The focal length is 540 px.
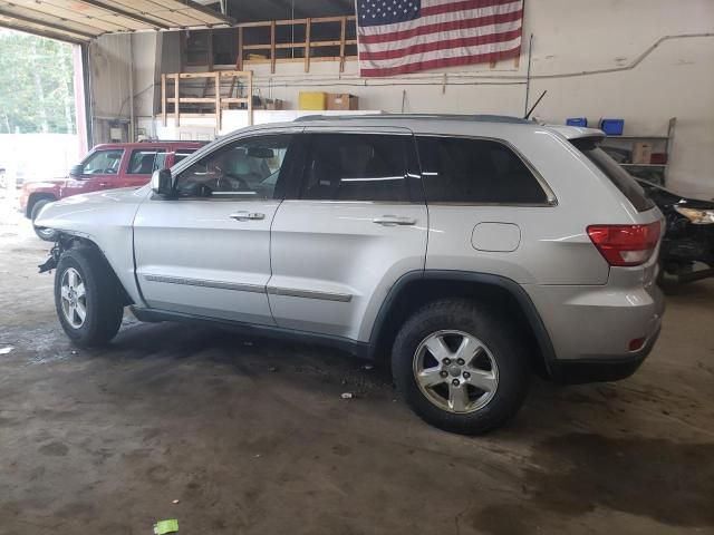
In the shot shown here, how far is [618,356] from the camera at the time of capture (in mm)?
2785

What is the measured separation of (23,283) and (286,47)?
932cm

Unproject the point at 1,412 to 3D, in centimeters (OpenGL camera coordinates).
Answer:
(-218, -89, -329)

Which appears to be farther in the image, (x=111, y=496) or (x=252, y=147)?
(x=252, y=147)

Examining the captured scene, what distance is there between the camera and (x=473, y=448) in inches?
118

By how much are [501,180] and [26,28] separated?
466 inches

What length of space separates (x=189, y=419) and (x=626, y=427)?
2678mm

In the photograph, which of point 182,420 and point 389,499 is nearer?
point 389,499

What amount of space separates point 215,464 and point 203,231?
158 centimetres

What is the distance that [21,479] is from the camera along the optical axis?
262 cm

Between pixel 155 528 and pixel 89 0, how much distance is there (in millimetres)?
10109

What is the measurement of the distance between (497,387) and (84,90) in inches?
536

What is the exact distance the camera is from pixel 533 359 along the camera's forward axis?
310 cm

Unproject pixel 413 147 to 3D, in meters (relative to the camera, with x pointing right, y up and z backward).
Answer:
(0.33, 0.71, -3.18)

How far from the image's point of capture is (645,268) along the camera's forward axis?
2775 millimetres

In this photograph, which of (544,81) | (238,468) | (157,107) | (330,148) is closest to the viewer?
(238,468)

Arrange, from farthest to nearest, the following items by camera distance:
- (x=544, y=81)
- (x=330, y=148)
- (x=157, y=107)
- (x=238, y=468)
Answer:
1. (x=157, y=107)
2. (x=544, y=81)
3. (x=330, y=148)
4. (x=238, y=468)

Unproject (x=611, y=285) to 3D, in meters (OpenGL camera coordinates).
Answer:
(1.29, -0.09, -2.71)

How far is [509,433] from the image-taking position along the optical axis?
3188mm

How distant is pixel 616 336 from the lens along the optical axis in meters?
2.73

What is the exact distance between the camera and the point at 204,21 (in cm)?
1084

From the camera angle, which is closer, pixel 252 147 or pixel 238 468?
pixel 238 468

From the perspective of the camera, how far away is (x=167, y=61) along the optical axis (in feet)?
47.6
